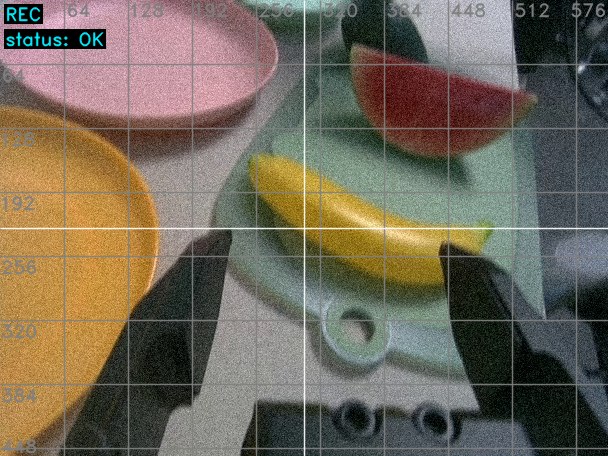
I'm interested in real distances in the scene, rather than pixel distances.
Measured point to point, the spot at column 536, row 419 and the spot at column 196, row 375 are 77mm apart.
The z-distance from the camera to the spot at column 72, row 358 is 166mm.
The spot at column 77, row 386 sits 155mm from the camera.
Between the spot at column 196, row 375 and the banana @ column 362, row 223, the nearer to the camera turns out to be the spot at column 196, row 375.
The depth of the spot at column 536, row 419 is 80mm.
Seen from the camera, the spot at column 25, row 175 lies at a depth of 220mm.
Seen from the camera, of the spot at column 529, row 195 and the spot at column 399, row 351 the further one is the spot at column 529, row 195.
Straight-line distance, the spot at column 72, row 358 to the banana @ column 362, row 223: 157mm.
